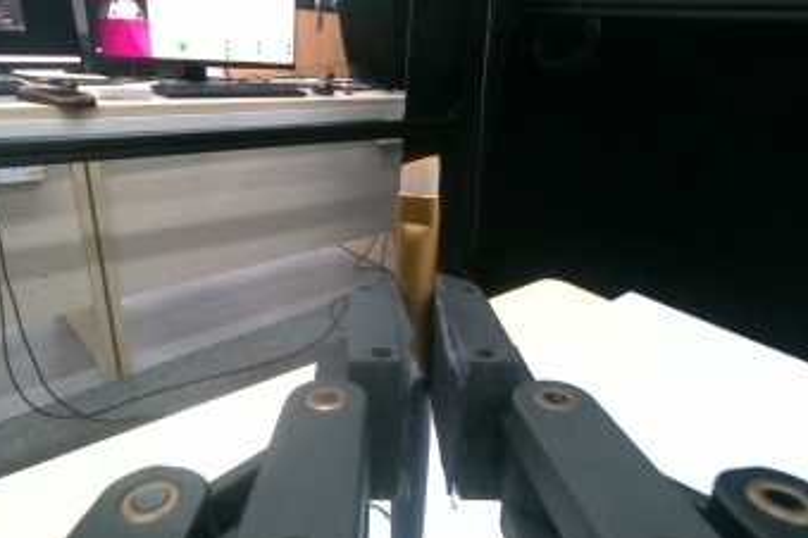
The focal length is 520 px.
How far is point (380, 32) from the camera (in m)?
1.942
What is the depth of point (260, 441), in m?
0.365
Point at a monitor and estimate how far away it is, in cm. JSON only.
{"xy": [182, 36], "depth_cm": 151.9}
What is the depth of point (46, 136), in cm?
82.9
